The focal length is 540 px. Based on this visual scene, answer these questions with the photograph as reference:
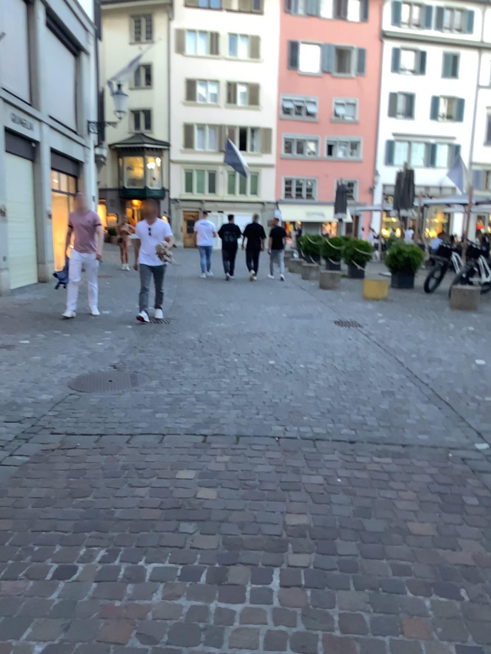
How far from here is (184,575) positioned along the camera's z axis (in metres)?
2.02

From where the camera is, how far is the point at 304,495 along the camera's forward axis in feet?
8.66

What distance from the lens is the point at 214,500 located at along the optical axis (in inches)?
102

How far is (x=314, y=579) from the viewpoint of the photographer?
2.00 meters

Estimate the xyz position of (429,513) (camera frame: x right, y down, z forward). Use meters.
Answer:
(0.85, 0.89, 2.49)

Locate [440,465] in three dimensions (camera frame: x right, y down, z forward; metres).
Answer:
(1.09, 0.81, 3.02)

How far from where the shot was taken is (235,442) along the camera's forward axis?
3332 mm

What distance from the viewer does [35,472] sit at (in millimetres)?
2941

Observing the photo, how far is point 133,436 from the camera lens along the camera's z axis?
3.41m

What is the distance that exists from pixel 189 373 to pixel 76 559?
2.79 metres

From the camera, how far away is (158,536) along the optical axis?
2.28 metres

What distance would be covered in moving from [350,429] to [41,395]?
2.42 metres

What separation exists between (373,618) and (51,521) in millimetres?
1444

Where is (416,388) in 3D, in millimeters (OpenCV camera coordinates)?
(1436, 571, 4496)

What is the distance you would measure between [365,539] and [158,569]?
2.82ft

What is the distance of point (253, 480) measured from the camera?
9.19 feet
